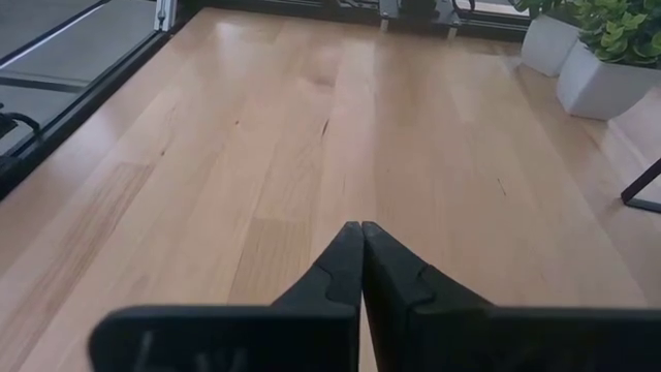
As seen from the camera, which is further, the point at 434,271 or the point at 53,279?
the point at 53,279

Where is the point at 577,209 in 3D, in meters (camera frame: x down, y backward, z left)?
(0.020, -0.286, -0.212)

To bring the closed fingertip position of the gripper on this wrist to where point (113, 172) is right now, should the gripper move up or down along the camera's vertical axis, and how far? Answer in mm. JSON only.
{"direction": "up", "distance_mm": 30}

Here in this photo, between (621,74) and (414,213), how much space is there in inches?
10.90

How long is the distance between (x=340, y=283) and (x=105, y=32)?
9.246 ft

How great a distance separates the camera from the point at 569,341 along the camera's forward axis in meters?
0.035

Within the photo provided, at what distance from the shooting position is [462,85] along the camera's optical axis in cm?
41.9

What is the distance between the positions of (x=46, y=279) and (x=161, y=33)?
36.9 centimetres

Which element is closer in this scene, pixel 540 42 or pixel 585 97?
pixel 585 97

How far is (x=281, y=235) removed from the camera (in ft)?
0.794

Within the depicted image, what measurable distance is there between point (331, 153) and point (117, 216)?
0.582ft

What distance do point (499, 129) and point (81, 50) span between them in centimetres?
249.9

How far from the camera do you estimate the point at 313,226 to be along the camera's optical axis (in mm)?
250

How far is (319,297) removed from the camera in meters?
0.061

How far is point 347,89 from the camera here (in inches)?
15.35

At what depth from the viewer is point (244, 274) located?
218 millimetres

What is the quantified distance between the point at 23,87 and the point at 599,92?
2.350 meters

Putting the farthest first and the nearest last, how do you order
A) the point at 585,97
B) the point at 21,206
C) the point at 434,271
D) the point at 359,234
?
the point at 585,97
the point at 21,206
the point at 359,234
the point at 434,271

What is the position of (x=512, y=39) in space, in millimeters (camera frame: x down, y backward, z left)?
(-230, -524, -287)

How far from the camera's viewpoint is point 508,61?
0.477 metres

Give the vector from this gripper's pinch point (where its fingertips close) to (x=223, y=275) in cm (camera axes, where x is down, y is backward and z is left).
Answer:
(3.9, -10.8, 8.0)

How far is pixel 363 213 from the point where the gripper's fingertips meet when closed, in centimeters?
15.5

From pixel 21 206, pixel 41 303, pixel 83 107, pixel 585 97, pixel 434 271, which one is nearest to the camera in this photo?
pixel 434 271

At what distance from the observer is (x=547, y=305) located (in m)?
0.221

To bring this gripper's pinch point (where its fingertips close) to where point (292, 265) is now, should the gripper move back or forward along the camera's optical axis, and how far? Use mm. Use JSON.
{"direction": "forward", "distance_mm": 117}

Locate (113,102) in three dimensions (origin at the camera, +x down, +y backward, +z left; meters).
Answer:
(-0.085, -0.342, 0.223)

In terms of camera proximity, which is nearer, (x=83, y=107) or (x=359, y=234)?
(x=359, y=234)
